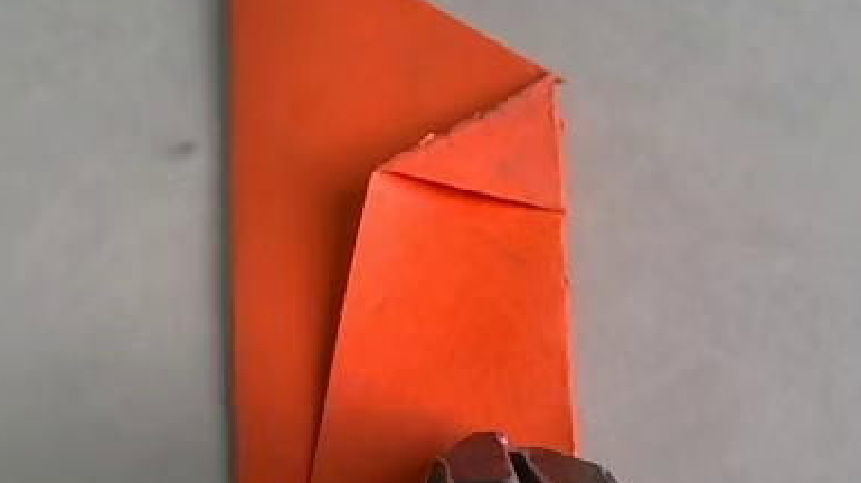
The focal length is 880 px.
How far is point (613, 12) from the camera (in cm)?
14.9
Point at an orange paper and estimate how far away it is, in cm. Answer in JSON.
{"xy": [396, 162], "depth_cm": 12.1}
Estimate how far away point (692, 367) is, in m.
0.12
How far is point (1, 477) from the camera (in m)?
0.11
